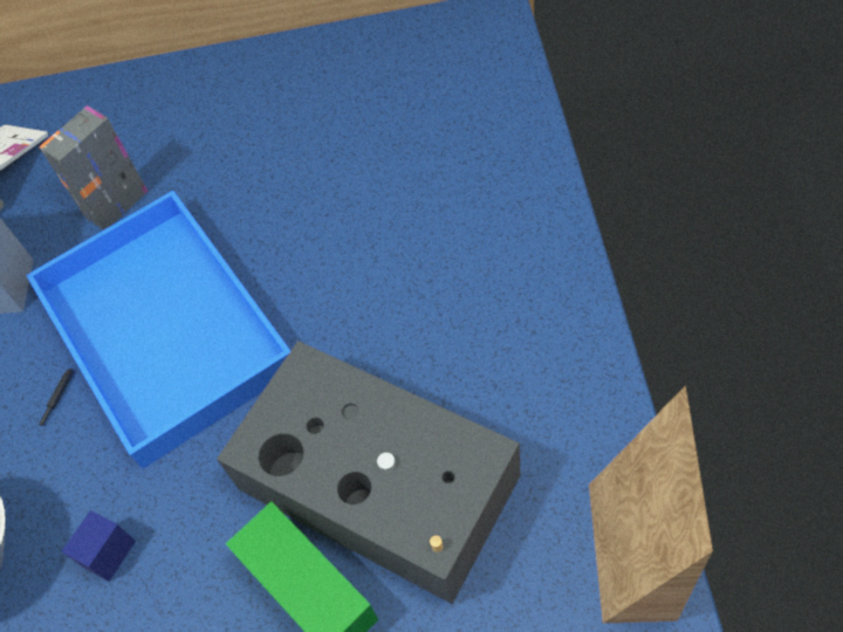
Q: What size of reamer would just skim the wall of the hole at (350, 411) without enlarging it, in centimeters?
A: 1.4 cm
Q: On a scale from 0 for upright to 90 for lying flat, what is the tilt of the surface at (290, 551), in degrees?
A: 90°
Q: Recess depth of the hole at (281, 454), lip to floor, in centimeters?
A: 3.8 cm
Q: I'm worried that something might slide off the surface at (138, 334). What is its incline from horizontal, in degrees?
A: 0°
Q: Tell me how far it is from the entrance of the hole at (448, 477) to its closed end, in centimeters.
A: 2.0 cm
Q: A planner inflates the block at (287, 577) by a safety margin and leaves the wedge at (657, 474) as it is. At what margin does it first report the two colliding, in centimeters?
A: 16.7 cm
